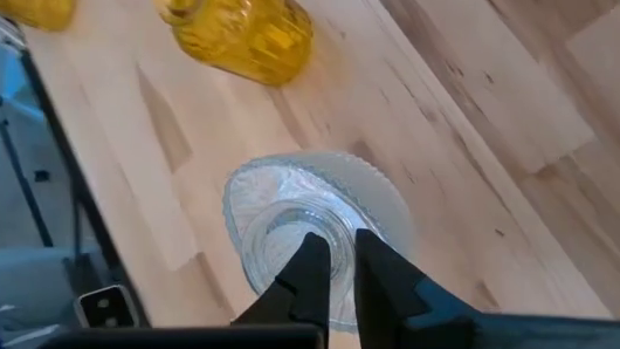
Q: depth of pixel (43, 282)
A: Approximately 32.7 centimeters.
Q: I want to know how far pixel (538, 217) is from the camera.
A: Approximately 20.6 centimeters.
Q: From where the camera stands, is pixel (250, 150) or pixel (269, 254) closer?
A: Pixel (269, 254).
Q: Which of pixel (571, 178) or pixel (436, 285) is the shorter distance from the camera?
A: Pixel (436, 285).
